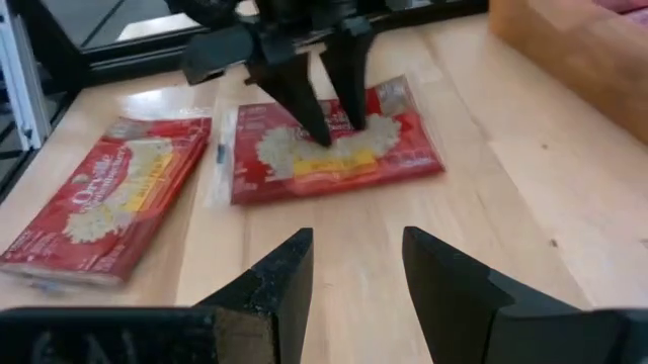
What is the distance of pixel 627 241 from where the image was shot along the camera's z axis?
7.27 inches

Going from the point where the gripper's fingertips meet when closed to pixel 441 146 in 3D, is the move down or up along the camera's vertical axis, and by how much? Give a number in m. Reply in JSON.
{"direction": "up", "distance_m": 0.047}

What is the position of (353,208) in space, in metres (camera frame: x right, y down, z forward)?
(0.019, 0.018, 0.226)

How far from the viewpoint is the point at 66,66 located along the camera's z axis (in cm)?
37.7

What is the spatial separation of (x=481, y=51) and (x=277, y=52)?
226 mm

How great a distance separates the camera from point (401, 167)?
237mm

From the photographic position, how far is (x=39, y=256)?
0.218m

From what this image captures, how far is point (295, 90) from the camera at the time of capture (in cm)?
23.8

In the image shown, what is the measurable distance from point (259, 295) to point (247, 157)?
8.12 inches

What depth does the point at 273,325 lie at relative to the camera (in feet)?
0.188

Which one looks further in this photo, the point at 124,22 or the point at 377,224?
the point at 124,22

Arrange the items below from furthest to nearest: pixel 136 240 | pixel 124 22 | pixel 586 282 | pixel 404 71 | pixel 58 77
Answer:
pixel 124 22 > pixel 58 77 > pixel 404 71 > pixel 136 240 > pixel 586 282

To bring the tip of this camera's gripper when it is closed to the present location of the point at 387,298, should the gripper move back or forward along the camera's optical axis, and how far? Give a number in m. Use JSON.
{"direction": "forward", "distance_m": 0.074}

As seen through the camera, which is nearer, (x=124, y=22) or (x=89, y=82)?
(x=89, y=82)

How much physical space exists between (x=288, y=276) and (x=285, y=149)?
198 mm

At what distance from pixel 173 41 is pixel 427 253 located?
43.8 cm

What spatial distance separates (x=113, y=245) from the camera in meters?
0.218

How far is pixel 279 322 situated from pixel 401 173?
0.188 metres

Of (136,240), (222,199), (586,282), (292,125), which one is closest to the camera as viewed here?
(586,282)

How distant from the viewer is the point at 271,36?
0.214 meters

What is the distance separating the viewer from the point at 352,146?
256 millimetres

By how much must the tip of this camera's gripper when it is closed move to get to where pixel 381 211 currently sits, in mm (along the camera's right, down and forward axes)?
(27, 1, 112)

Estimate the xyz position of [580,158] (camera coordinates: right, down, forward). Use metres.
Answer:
(0.178, -0.018, 0.226)

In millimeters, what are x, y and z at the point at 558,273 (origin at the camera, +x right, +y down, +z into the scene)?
(129, 50, 179)

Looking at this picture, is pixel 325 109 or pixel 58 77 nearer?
pixel 325 109

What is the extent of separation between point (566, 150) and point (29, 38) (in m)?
0.523

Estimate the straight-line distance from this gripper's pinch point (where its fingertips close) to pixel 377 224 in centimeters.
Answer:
10.9
